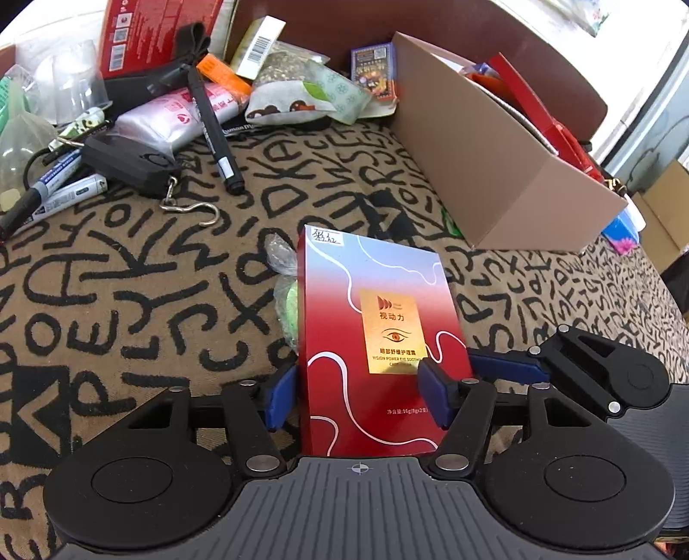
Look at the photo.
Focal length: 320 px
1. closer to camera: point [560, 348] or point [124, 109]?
point [560, 348]
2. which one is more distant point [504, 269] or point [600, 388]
point [504, 269]
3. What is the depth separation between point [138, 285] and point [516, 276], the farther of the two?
12.9 cm
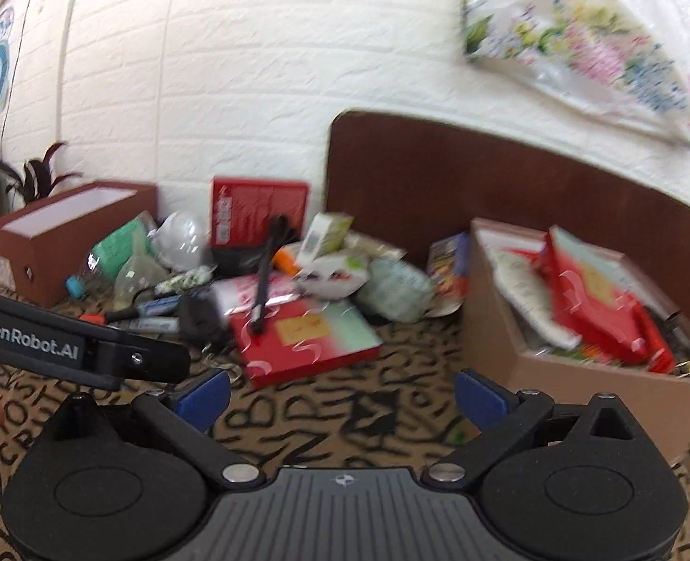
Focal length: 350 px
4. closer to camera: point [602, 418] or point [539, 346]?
point [602, 418]
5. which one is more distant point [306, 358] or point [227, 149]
point [227, 149]
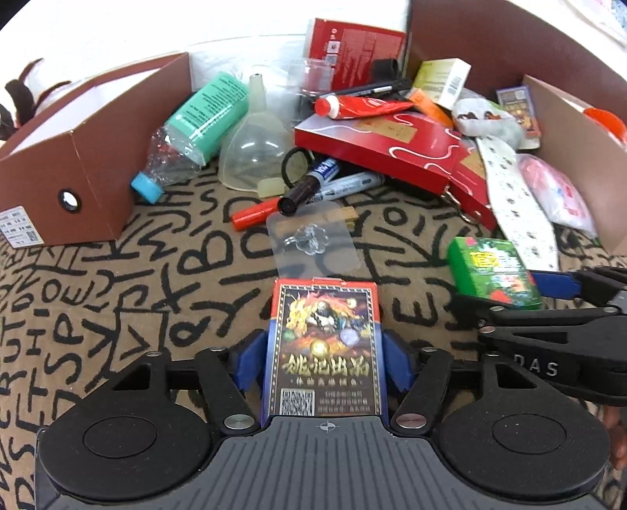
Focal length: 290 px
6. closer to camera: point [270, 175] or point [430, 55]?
point [270, 175]
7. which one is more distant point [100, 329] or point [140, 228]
point [140, 228]
